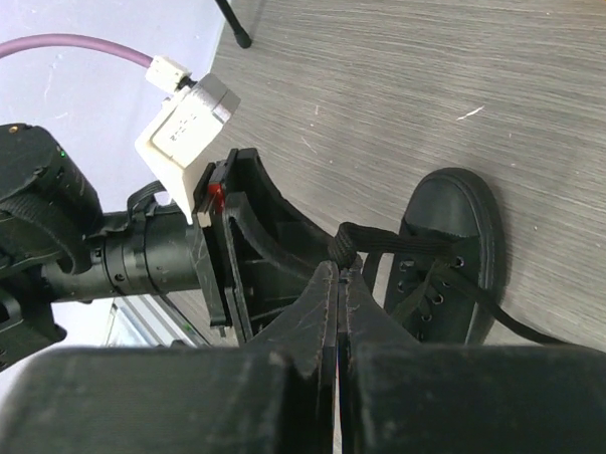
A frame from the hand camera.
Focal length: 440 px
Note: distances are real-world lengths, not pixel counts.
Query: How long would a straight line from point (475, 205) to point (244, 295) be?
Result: Approximately 7 inches.
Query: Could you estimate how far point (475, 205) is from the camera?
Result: Approximately 12 inches.
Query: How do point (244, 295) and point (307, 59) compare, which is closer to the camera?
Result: Point (244, 295).
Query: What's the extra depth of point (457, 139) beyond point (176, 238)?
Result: Approximately 4 inches.
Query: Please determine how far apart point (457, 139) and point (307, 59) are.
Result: Approximately 9 inches.
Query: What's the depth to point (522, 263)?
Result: Approximately 13 inches.
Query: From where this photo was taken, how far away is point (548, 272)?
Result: Approximately 12 inches.
